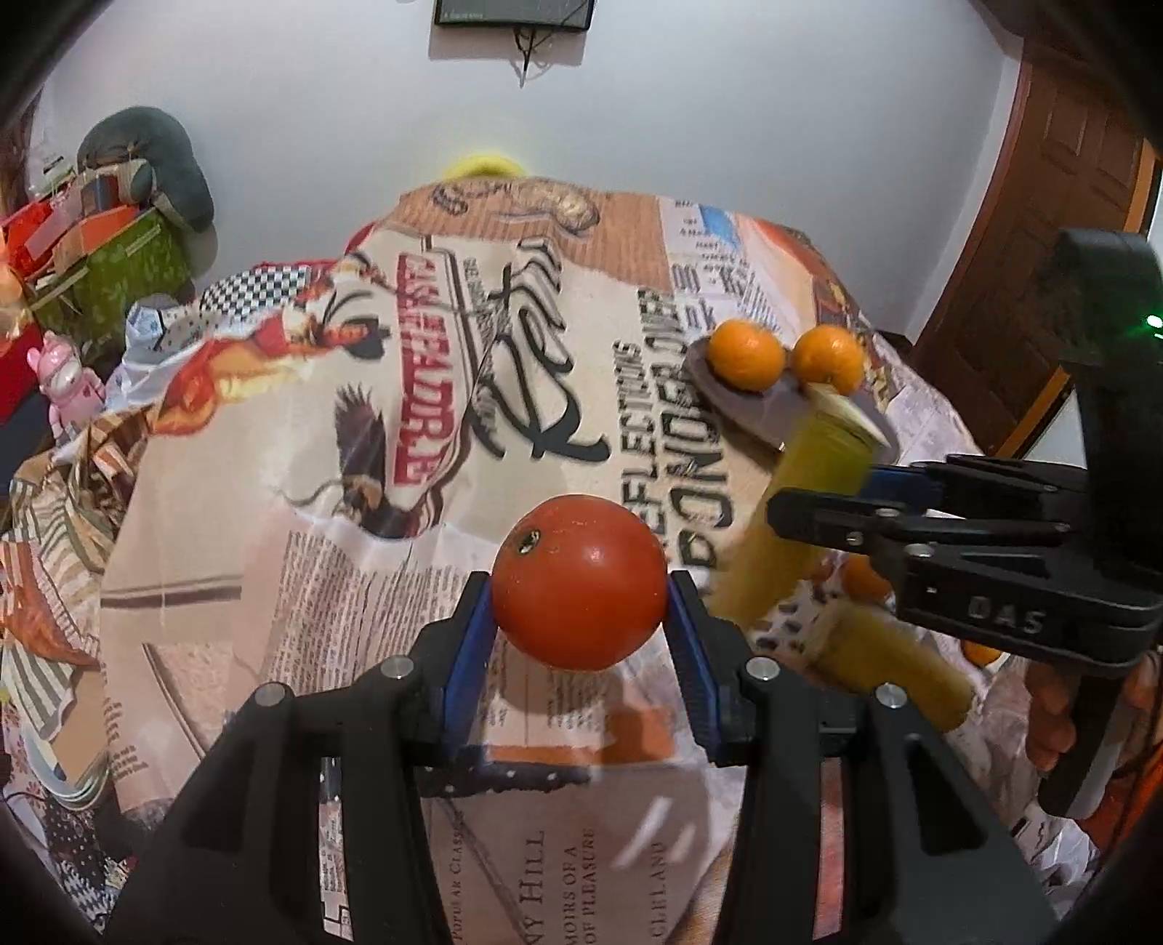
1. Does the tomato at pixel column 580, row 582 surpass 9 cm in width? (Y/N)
N.
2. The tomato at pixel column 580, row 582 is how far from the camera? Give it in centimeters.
10.2 cm.
